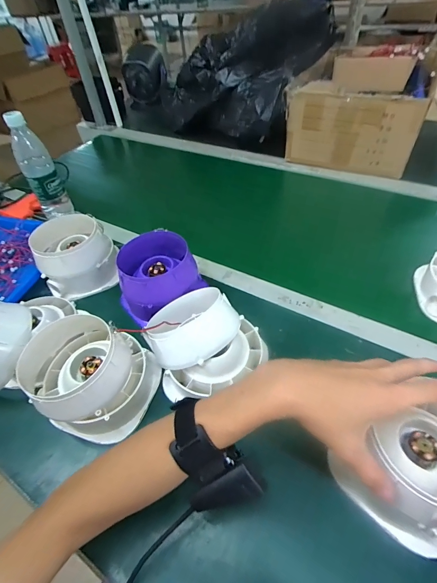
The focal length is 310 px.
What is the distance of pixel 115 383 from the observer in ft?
1.22

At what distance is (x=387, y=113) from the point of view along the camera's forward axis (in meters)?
0.65

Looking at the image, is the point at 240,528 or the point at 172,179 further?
the point at 172,179

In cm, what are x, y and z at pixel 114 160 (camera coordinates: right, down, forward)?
(-40.5, -51.3, 121.4)

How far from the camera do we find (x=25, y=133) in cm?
60.7

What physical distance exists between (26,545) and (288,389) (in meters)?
0.24

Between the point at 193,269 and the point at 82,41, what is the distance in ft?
3.24

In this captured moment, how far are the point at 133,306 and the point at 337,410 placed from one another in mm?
346

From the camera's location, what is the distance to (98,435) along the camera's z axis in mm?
401

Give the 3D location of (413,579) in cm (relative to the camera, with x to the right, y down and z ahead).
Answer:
(18.2, 26.9, 29.1)

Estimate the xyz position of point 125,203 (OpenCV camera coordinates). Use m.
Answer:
(-0.401, -0.378, 1.338)

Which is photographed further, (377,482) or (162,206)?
(162,206)

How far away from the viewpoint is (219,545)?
31.9cm

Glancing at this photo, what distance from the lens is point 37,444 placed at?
48.3cm

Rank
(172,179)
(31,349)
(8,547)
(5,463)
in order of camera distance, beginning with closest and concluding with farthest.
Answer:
(8,547) → (31,349) → (5,463) → (172,179)

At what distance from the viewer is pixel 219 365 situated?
0.39 m

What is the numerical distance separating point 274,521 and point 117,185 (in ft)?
4.12

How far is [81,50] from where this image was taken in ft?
3.20

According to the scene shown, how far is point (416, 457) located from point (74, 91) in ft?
4.62

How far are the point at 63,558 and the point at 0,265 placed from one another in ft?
1.79

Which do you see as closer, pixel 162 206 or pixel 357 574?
pixel 357 574

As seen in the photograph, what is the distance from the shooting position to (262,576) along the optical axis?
307mm

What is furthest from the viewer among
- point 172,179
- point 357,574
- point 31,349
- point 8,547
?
point 172,179
